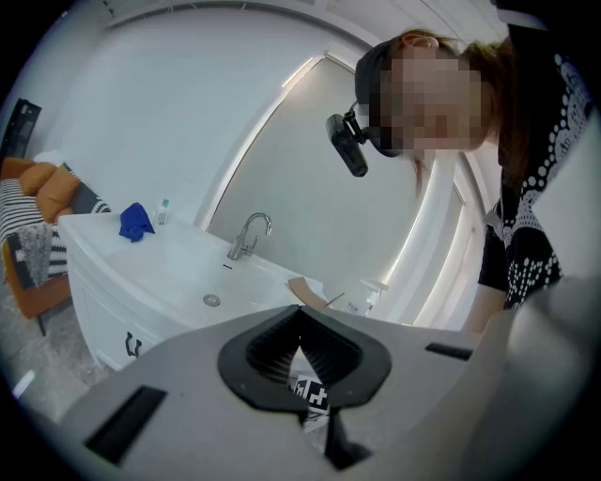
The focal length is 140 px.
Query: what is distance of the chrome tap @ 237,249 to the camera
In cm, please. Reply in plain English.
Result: The estimated depth of the chrome tap @ 237,249 from the camera is 61.6 centimeters.
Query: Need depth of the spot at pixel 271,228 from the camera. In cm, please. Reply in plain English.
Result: Measured from the camera, the spot at pixel 271,228 is 87.9 centimeters away.
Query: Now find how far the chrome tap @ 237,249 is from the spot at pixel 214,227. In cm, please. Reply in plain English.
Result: In the real scene, the spot at pixel 214,227 and the chrome tap @ 237,249 are separated by 31.9 centimeters, point to point.
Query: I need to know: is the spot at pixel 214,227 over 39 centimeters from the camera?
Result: yes
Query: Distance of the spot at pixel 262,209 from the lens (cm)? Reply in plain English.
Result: The depth of the spot at pixel 262,209 is 84.7 centimeters.
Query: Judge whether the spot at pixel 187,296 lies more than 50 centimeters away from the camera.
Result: no
